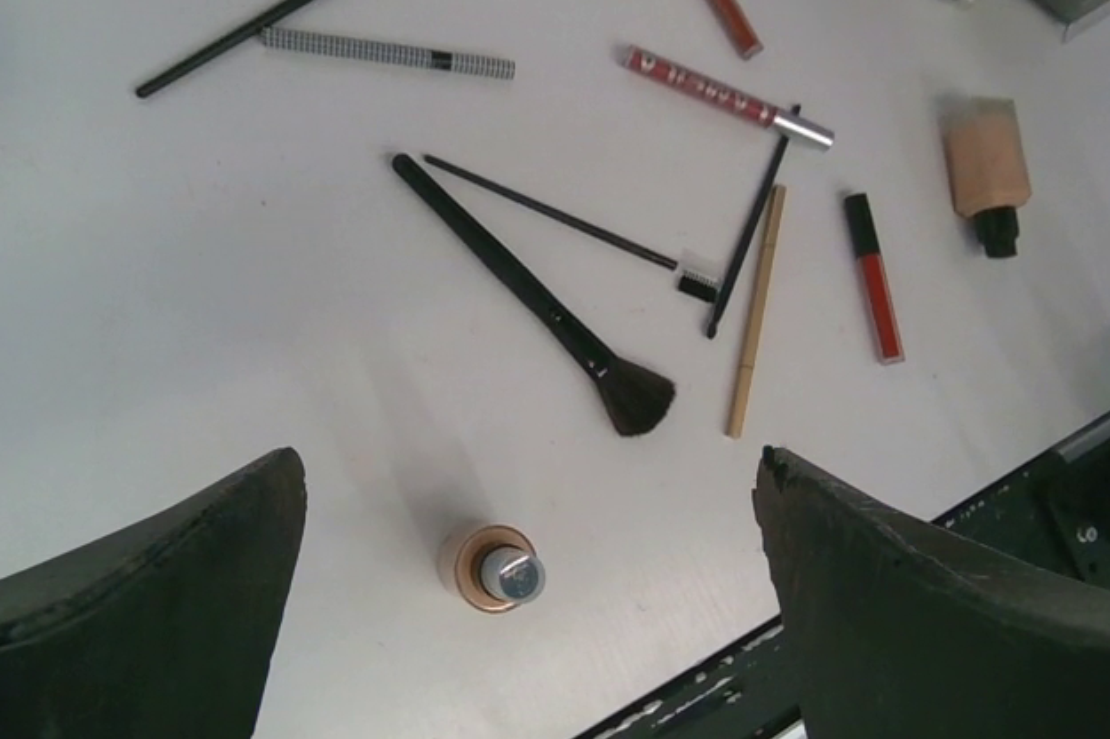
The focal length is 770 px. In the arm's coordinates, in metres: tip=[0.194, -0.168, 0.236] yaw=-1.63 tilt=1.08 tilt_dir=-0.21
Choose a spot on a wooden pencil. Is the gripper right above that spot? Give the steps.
Wooden pencil: at (775, 196)
Spot straight below the gripper: (406, 493)
Error right in the image ≈ 0.209 m
Error up in the image ≈ 0.171 m
Image right, in the arm's axes = (cos(yaw), sin(yaw)) = (cos(-1.63), sin(-1.63)) = (-0.059, -0.998)
Image up, in the arm's axes = (-sin(yaw), cos(yaw)) = (0.998, -0.059)
Move = error right × image right + error up × image up = 0.209 × (-0.059, -0.998) + 0.171 × (0.998, -0.059) = (0.158, -0.219) m
New position = tip + move = (0.194, -0.168) + (0.158, -0.219) = (0.352, -0.387) m
Distance to move = √(0.158² + (-0.219)²) = 0.270 m
Lined up (within 0.02 m)? 0.270 ≥ 0.02, so no
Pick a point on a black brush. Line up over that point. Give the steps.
Black brush: at (634, 391)
Spot straight below the gripper: (406, 493)
Error right in the image ≈ 0.114 m
Error up in the image ≈ 0.051 m
Image right, in the arm's axes = (cos(yaw), sin(yaw)) = (cos(-1.63), sin(-1.63)) = (-0.059, -0.998)
Image up, in the arm's axes = (-sin(yaw), cos(yaw)) = (0.998, -0.059)
Move = error right × image right + error up × image up = 0.114 × (-0.059, -0.998) + 0.051 × (0.998, -0.059) = (0.044, -0.117) m
New position = tip + move = (0.194, -0.168) + (0.044, -0.117) = (0.238, -0.285) m
Distance to move = √(0.044² + (-0.117)²) = 0.125 m
Lined up before the move (within 0.02 m)? 0.125 ≥ 0.02, so no
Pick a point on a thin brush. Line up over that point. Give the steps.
Thin brush: at (697, 285)
Spot straight below the gripper: (406, 493)
Error right in the image ≈ 0.157 m
Error up in the image ≈ 0.113 m
Image right, in the arm's axes = (cos(yaw), sin(yaw)) = (cos(-1.63), sin(-1.63)) = (-0.059, -0.998)
Image up, in the arm's axes = (-sin(yaw), cos(yaw)) = (0.998, -0.059)
Move = error right × image right + error up × image up = 0.157 × (-0.059, -0.998) + 0.113 × (0.998, -0.059) = (0.104, -0.163) m
New position = tip + move = (0.194, -0.168) + (0.104, -0.163) = (0.298, -0.331) m
Distance to move = √(0.104² + (-0.163)²) = 0.193 m
Lined up before the move (within 0.02 m)? 0.193 ≥ 0.02, so no
